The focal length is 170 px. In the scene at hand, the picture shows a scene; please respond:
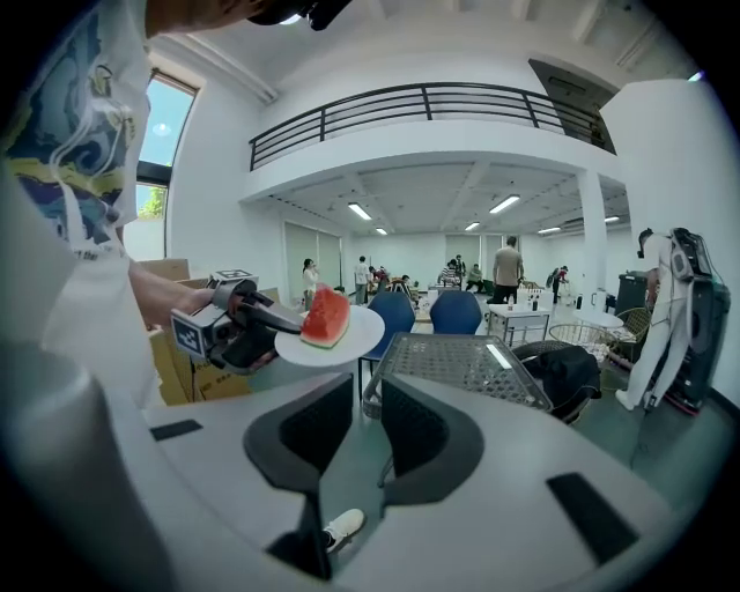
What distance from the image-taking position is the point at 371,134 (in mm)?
1756

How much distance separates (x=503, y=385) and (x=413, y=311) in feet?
3.196

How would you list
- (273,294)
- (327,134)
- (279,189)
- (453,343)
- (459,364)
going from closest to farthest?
(459,364) < (453,343) < (327,134) < (279,189) < (273,294)

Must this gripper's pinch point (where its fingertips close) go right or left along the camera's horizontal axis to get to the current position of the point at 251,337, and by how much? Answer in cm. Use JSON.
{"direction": "left", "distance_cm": 16.9}

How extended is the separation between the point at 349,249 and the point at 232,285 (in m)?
6.379

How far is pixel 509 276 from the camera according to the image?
282.4cm

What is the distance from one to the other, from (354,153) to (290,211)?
268.6 centimetres

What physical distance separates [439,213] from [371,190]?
8.550ft

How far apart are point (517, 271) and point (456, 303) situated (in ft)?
8.185

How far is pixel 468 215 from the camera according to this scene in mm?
4898

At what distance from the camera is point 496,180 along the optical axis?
8.245 ft

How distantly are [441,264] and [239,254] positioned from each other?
585.3 cm

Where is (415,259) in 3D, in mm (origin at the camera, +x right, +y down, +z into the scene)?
(1645, -1209, 6075)

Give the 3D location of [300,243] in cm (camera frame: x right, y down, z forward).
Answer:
(-187.2, -134.5, 442.6)

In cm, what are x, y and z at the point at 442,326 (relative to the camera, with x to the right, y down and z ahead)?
(64.9, 29.8, 148.3)

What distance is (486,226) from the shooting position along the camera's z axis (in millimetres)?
5628

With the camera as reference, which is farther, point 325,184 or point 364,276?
point 364,276

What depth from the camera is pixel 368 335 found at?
23.8 centimetres

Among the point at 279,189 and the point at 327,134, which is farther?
the point at 279,189

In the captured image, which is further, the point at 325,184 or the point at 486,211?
the point at 486,211

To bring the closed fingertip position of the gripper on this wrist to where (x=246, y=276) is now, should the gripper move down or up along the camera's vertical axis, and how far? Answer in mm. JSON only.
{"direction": "up", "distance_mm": 80}

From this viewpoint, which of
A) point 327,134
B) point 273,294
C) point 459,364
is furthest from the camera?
point 273,294

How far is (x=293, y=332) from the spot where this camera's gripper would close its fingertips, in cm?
16.6

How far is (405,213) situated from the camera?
504.2cm

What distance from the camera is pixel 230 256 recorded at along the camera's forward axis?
101.13 inches

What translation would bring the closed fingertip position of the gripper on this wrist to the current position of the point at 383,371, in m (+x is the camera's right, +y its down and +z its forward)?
(0.064, 0.277, 0.590)

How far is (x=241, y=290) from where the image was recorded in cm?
23.0
